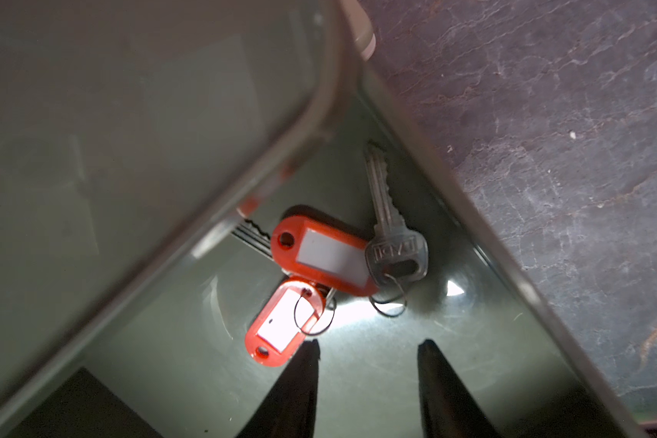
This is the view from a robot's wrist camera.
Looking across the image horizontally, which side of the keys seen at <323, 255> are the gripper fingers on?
right
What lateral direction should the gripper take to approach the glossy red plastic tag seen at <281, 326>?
left
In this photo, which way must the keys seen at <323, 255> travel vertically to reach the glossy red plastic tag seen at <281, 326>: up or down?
down
